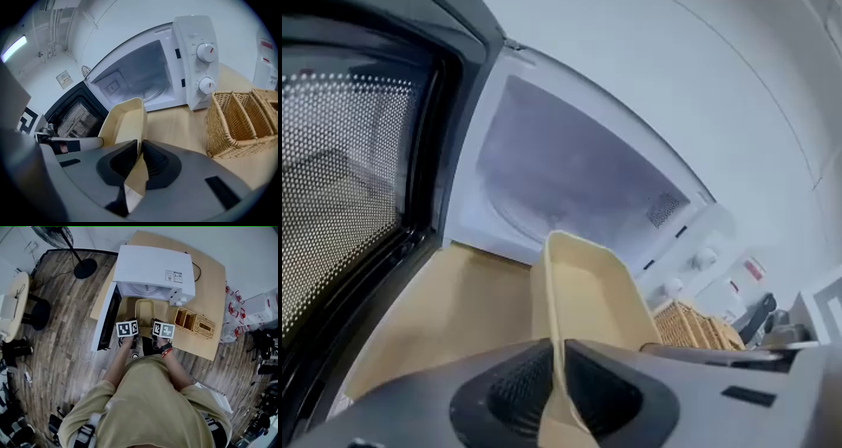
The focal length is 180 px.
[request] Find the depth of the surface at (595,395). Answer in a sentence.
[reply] It's 2.5 inches away.
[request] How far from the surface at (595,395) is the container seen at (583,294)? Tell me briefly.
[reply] About 4.4 inches apart.
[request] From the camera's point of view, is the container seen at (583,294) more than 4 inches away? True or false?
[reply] true
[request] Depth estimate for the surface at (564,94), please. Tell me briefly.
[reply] Close to 6.2 inches.
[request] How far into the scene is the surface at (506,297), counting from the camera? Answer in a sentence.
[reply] It's roughly 8.5 inches from the lens.
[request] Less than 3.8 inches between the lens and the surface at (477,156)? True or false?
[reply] false
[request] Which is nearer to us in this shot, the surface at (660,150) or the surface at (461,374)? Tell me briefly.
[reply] Looks like the surface at (461,374).
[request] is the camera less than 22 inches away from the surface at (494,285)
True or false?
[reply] true
